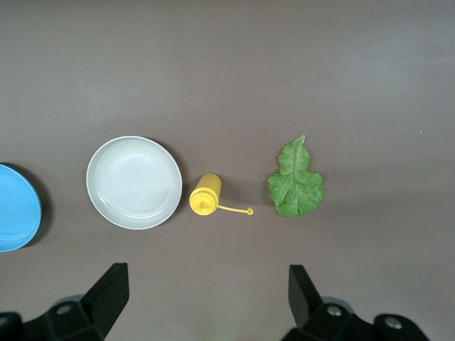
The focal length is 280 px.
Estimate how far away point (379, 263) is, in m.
0.617
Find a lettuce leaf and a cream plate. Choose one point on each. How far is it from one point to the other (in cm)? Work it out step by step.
Lettuce leaf: at (296, 187), depth ≈ 57.1 cm
Cream plate: at (133, 174), depth ≈ 58.1 cm
Difference across the image ≈ 34.3 cm
Depth difference = 58.1 − 57.1 = 1.0 cm
Distance = √(difference across the image² + depth difference²) = √(34.3² + 1.0²) = 34.3 cm
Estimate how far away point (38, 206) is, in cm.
58.1
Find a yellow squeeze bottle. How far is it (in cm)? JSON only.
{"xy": [204, 198], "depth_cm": 43.6}
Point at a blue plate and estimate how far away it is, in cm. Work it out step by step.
Location: (19, 199)
Edges: (20, 174), (20, 246)
Apparent size = 246 − 174 = 72 px
Real size ≈ 15.8 cm
Depth = focal length × real size ÷ apparent size = 280 × 15.8 ÷ 72 = 61.4 cm
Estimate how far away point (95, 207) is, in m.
0.572
